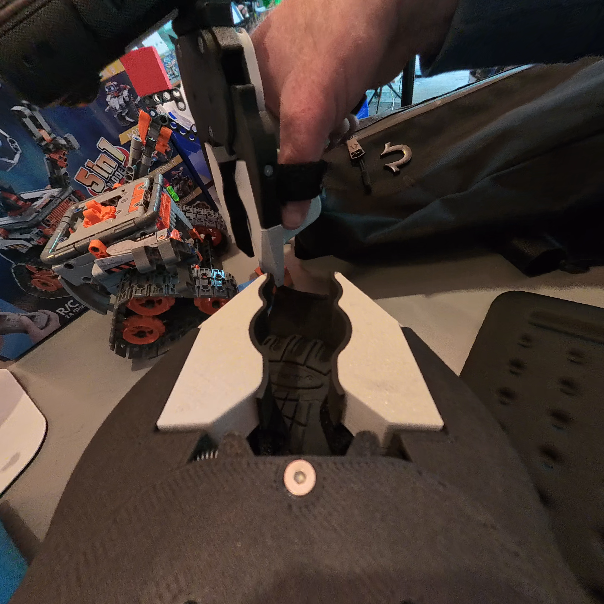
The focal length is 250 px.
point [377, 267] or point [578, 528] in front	point [578, 528]
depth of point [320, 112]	131 mm
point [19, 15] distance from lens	90 mm
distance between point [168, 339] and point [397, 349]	250 mm
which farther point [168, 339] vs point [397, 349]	point [168, 339]
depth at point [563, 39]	122 mm
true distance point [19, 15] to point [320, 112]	117 mm
